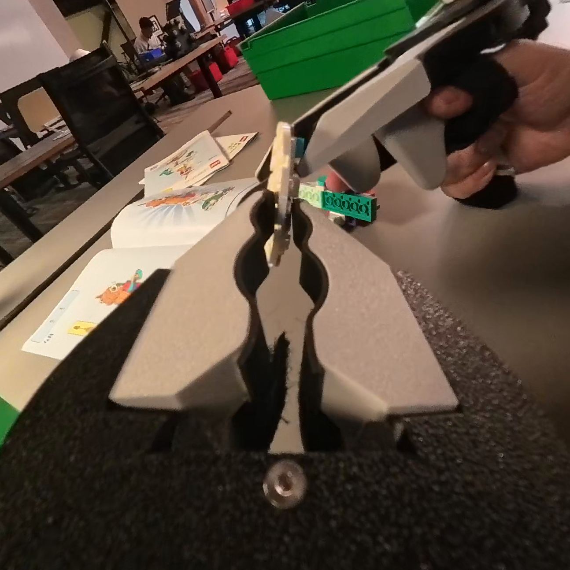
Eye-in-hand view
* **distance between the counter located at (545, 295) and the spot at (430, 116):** 10 centimetres.
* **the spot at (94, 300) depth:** 33 centimetres.
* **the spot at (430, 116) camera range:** 15 centimetres.
